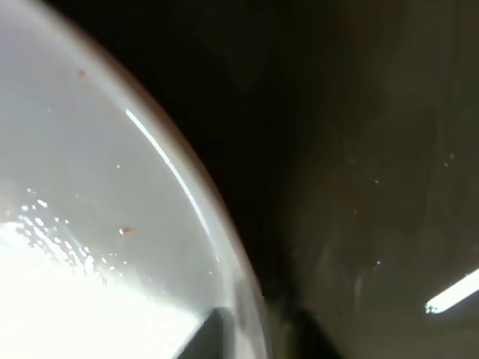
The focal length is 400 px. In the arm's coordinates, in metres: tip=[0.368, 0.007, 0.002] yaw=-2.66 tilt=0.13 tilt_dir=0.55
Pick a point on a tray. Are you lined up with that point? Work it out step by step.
Tray: at (457, 148)
Spot straight below the gripper: (259, 314)
Offset right in the image ≈ 0.039 m
Offset up in the image ≈ 0.045 m
Image right, in the arm's axes = (cos(yaw), sin(yaw)) = (cos(-2.66), sin(-2.66)) = (-0.886, -0.463)
Image up, in the arm's axes = (-sin(yaw), cos(yaw)) = (0.463, -0.886)
Move = offset right × image right + offset up × image up = 0.039 × (-0.886, -0.463) + 0.045 × (0.463, -0.886) = (-0.014, -0.058) m
Target = tip + move = (0.368, 0.007) + (-0.014, -0.058) = (0.354, -0.051) m
Distance to move = √((-0.014)² + (-0.058)²) = 0.060 m
Lined up (within 0.02 m)? 0.060 ≥ 0.02, so no
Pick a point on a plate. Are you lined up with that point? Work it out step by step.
Plate: at (18, 209)
Spot straight below the gripper: (259, 314)
Offset right in the image ≈ -0.064 m
Offset up in the image ≈ 0.022 m
Image right, in the arm's axes = (cos(yaw), sin(yaw)) = (cos(-2.66), sin(-2.66)) = (-0.886, -0.463)
Image up, in the arm's axes = (-sin(yaw), cos(yaw)) = (0.463, -0.886)
Move = offset right × image right + offset up × image up = -0.064 × (-0.886, -0.463) + 0.022 × (0.463, -0.886) = (0.067, 0.010) m
Target = tip + move = (0.368, 0.007) + (0.067, 0.010) = (0.435, 0.017) m
Distance to move = √(0.067² + 0.010²) = 0.068 m
Lined up (within 0.02 m)? 0.068 ≥ 0.02, so no
